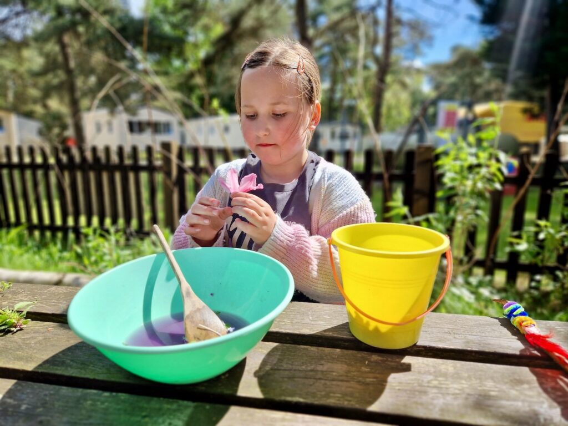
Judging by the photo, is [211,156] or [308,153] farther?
[211,156]

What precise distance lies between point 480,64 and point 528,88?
8.50m

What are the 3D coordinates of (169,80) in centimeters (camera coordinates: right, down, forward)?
(-394, -457, 1297)

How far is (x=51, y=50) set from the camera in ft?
46.8

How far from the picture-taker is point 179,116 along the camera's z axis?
313cm

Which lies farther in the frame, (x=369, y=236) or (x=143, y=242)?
(x=143, y=242)

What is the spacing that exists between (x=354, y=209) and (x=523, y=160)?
9.27 feet

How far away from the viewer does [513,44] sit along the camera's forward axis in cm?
1420

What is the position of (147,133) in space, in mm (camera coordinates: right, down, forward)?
(-8718, -5040, 24062)

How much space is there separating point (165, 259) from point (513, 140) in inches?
734

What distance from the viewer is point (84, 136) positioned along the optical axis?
1369 cm

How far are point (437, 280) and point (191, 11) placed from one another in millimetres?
11551

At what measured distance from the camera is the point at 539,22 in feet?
44.0

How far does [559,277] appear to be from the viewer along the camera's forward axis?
3.03m

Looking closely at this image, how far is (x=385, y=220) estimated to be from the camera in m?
3.99

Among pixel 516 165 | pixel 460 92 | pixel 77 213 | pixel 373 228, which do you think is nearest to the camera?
pixel 373 228

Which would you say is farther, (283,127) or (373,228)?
(283,127)

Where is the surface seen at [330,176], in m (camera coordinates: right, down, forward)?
(0.18, -0.14, 1.48)

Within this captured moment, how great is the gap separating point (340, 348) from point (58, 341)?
0.69 metres

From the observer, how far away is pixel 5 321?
3.29ft

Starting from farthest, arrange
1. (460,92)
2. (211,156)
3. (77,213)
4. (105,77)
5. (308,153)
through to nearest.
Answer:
(460,92)
(105,77)
(77,213)
(211,156)
(308,153)

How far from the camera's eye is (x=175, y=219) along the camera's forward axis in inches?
177

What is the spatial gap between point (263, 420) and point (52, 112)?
32.9 metres
